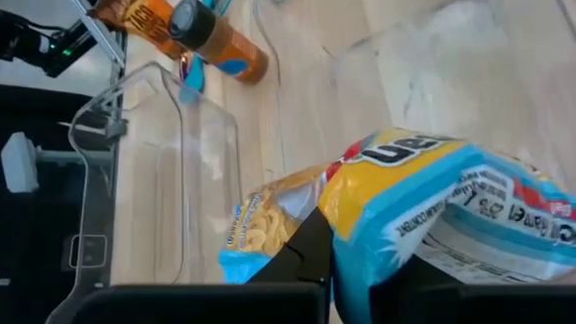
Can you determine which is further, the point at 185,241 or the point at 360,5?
the point at 185,241

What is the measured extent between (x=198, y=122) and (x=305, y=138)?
168mm

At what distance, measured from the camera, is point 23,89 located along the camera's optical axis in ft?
3.629

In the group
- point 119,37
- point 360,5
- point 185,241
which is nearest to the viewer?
point 360,5

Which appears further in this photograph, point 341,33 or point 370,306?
point 341,33

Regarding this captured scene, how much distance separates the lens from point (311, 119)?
32.3 cm

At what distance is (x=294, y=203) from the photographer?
0.403 feet

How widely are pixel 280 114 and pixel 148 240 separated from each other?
24.4 cm

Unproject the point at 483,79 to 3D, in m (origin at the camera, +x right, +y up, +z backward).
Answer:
(0.151, 0.064, -0.241)

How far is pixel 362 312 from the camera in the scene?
0.239 feet

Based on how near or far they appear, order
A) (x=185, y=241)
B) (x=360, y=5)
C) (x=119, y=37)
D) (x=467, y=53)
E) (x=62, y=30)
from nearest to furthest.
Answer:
1. (x=467, y=53)
2. (x=360, y=5)
3. (x=185, y=241)
4. (x=119, y=37)
5. (x=62, y=30)

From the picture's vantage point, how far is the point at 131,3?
393mm

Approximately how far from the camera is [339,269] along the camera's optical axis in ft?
0.244

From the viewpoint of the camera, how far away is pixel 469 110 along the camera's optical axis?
0.242 metres

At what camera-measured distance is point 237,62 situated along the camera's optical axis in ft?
1.128

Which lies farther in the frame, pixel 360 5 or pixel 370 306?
pixel 360 5

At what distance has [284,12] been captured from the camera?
38.0 cm

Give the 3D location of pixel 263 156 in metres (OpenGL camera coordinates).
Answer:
(-0.026, 0.006, -0.347)

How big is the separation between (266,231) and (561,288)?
0.099 metres

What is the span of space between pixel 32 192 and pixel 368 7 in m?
0.926

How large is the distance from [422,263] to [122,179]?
510 millimetres

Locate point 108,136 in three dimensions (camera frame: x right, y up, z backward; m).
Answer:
(-0.290, 0.042, -0.524)

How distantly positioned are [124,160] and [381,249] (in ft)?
1.680
